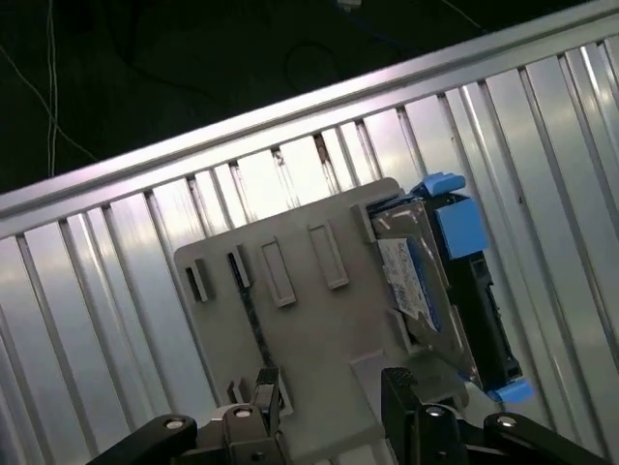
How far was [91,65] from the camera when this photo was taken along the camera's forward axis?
1168mm

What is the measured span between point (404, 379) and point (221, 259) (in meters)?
0.223

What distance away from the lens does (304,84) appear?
1.188 m

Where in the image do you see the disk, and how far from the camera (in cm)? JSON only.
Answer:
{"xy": [426, 281], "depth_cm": 22.0}

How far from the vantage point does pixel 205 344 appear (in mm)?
335

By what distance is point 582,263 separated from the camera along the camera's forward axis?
35.5cm

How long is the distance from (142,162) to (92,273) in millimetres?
109

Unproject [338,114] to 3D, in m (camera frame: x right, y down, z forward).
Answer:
(0.029, -0.110, 0.345)

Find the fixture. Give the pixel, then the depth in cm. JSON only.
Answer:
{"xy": [309, 320], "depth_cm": 33.5}

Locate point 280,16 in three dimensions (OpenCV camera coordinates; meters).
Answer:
(-0.081, -0.677, 1.175)

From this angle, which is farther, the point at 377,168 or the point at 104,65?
the point at 104,65

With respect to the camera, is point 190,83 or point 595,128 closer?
point 595,128

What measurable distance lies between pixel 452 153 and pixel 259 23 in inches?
41.16

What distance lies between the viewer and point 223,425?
10.8 centimetres

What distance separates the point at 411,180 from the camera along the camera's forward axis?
1.140 ft

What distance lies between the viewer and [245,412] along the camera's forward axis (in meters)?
0.114

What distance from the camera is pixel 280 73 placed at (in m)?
1.183

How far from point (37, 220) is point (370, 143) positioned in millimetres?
305

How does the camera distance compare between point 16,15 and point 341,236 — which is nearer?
point 341,236
